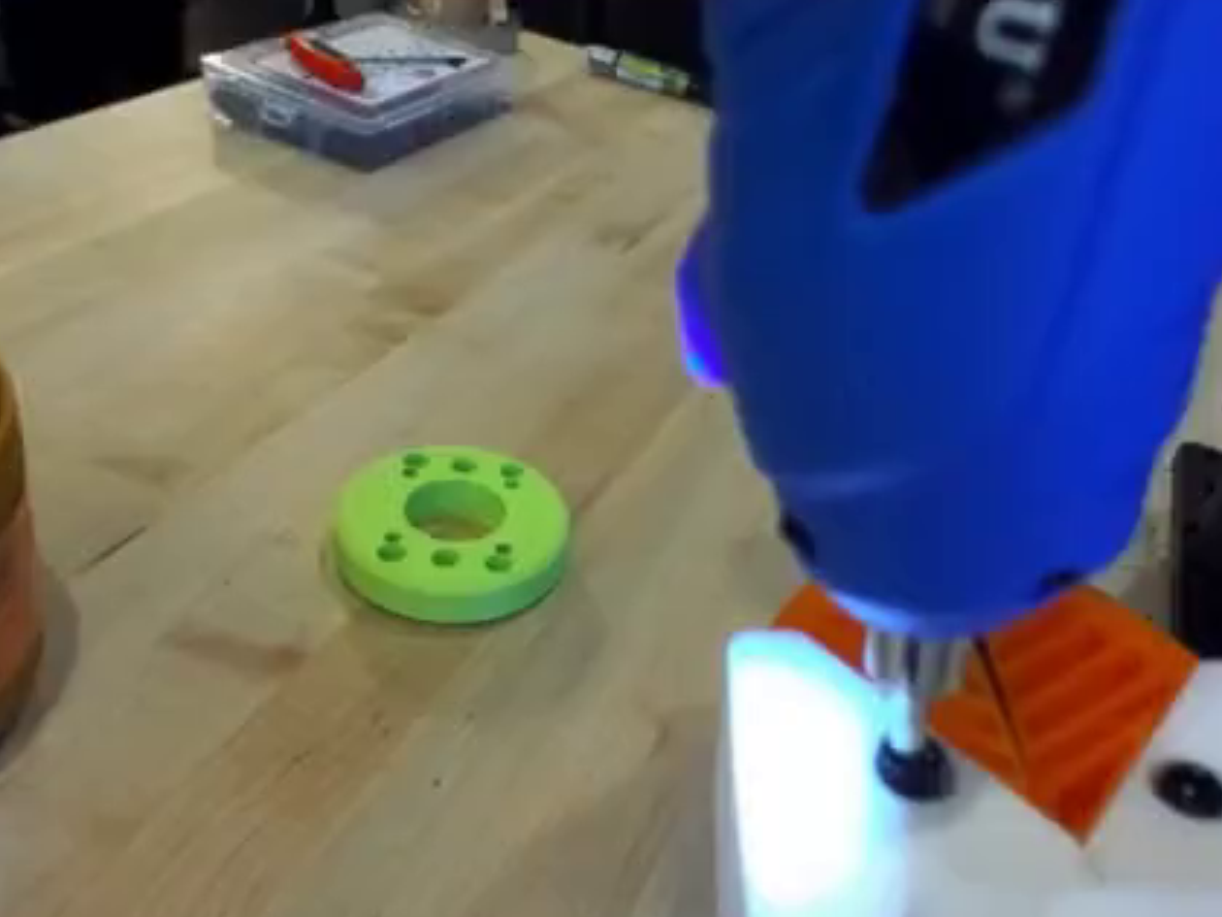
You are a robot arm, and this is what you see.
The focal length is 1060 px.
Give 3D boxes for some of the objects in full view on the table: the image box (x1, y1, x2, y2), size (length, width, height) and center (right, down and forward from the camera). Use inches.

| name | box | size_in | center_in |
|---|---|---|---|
| green round disc | [332, 445, 570, 623] | [3.3, 3.2, 0.8] | [-2.3, 1.2, 16.0] |

